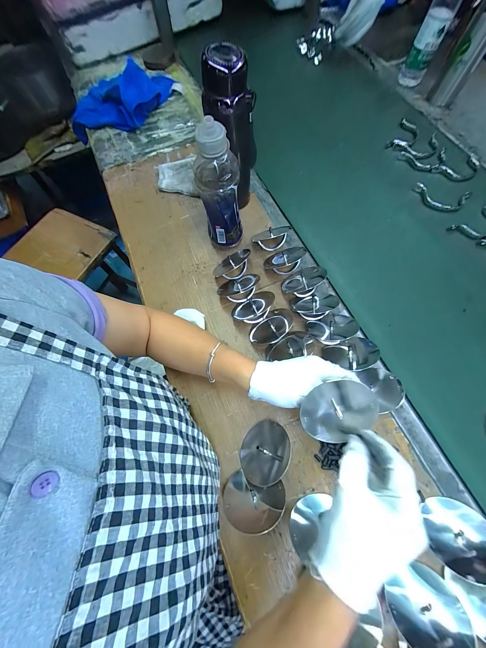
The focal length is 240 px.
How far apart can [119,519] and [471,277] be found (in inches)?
25.10

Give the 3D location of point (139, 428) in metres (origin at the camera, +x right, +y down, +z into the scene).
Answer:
(-0.091, 0.092, 0.207)

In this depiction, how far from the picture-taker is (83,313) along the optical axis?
24.2 cm

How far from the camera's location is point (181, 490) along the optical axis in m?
0.22

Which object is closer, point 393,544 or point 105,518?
point 105,518

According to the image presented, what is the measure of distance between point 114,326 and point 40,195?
4.045ft

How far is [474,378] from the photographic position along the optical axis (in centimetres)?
40.3

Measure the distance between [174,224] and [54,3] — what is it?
795 millimetres

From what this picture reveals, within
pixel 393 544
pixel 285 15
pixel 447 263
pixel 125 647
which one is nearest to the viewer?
pixel 125 647

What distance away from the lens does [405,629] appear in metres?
0.27

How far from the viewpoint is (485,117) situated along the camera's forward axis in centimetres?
63.2

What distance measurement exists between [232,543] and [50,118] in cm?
151.8

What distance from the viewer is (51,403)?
16.5 centimetres

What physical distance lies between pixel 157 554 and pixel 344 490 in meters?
0.17

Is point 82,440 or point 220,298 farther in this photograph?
point 220,298

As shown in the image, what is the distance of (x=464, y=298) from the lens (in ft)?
1.42

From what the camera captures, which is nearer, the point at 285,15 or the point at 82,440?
the point at 82,440

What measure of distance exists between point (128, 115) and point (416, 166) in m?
0.74

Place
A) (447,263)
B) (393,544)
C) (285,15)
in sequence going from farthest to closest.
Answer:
(285,15) → (447,263) → (393,544)

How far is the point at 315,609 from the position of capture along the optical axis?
194 mm

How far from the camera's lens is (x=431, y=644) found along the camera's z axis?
256 millimetres

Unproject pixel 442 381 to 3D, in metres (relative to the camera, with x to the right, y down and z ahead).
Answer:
(0.357, 0.103, 0.422)

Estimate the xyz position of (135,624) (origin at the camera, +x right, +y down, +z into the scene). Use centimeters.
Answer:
(-6.6, 18.6, 14.6)
